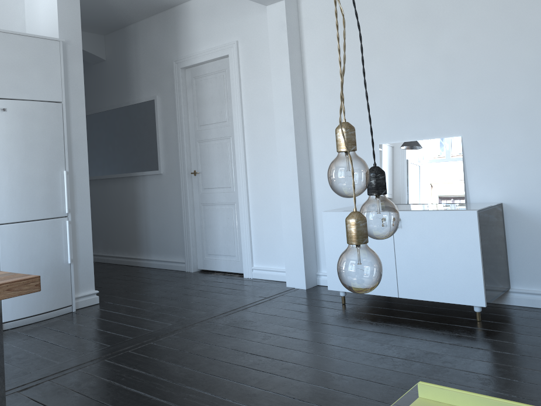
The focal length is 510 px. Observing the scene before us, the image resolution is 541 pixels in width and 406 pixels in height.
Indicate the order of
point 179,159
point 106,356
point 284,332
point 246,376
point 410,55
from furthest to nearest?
point 179,159 → point 410,55 → point 284,332 → point 106,356 → point 246,376

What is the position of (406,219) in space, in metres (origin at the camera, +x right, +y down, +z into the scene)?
(0.95, 0.11, 3.64)

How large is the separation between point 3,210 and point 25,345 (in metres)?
1.08

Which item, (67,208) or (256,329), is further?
(67,208)

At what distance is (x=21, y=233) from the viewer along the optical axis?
4168 mm

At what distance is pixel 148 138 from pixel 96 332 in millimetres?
3025

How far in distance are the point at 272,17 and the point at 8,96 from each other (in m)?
2.39

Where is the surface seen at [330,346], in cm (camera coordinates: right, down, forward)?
(36, 85, 321)

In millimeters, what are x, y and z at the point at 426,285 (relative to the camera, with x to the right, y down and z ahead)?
(1068, 557, 3597)

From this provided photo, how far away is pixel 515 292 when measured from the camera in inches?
148

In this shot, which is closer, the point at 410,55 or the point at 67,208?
the point at 410,55

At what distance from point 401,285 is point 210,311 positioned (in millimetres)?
1524

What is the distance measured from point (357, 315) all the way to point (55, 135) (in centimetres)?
288

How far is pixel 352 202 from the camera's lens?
4.56m

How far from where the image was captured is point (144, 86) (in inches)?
250

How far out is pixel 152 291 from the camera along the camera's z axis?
511cm

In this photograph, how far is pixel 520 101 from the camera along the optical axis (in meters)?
3.59

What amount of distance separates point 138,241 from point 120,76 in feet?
7.11

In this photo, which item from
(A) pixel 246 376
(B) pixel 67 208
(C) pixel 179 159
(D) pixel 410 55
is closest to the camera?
(A) pixel 246 376

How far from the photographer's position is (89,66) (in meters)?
7.12

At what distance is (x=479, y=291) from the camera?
11.0 feet

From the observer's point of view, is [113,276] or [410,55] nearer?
[410,55]

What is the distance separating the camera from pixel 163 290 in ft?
16.9
